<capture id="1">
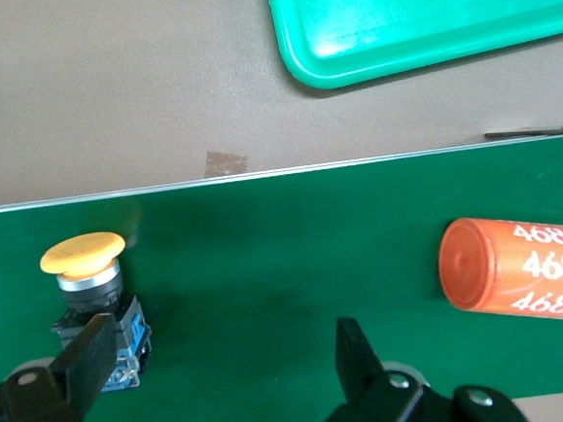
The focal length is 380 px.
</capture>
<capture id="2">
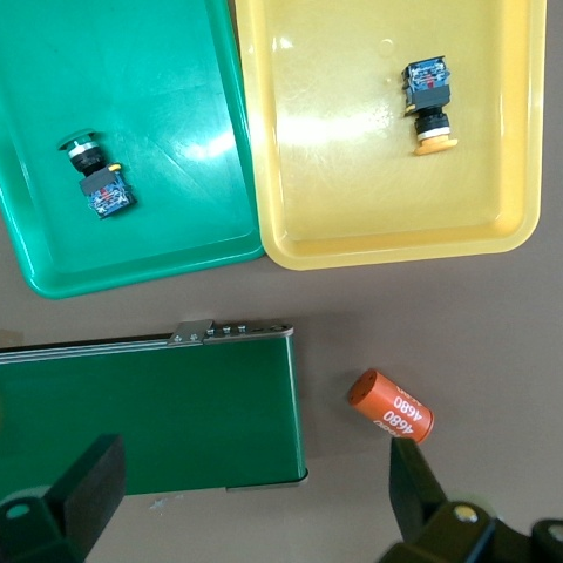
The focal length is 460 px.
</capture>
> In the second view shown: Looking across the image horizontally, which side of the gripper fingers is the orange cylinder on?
right
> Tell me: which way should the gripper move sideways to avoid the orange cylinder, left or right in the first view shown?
left
